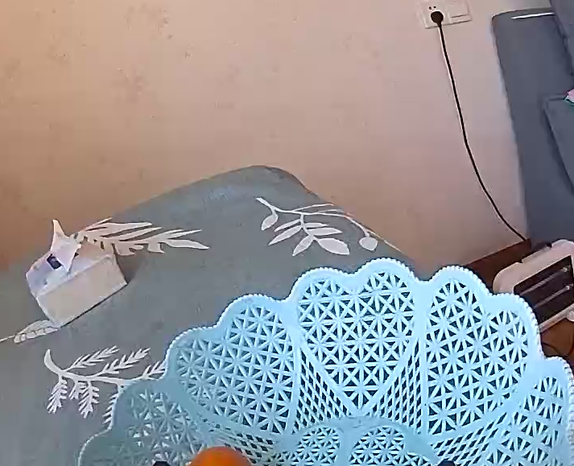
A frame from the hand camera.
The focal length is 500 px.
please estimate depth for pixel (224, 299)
The camera is 412 millimetres from pixel (224, 299).

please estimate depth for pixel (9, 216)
The camera is 1208 millimetres from pixel (9, 216).

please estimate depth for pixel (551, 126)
The camera is 1341 millimetres from pixel (551, 126).

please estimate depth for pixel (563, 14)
The camera is 1233 millimetres from pixel (563, 14).

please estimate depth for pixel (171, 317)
The camera is 416 millimetres from pixel (171, 317).

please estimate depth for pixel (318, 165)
The camera is 1404 millimetres from pixel (318, 165).

